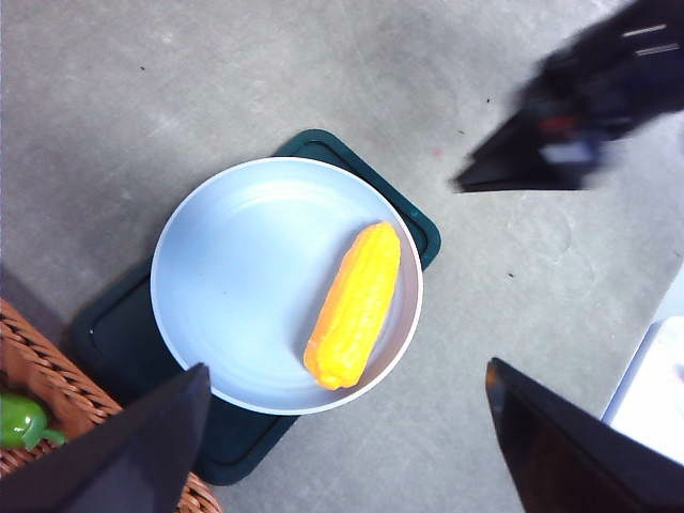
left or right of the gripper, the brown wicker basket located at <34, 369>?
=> left
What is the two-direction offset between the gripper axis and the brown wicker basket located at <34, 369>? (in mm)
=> 187 to the left, 91 down
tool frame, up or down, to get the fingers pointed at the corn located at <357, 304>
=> down
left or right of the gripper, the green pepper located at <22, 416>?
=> left
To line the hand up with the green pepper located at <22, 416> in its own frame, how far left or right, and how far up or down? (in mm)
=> 192 to the left, 116 down
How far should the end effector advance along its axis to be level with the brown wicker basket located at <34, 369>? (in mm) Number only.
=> 141
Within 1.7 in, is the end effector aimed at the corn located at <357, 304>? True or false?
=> False.
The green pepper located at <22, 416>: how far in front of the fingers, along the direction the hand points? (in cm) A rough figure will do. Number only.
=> 13
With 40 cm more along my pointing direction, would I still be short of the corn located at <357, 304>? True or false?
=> False.
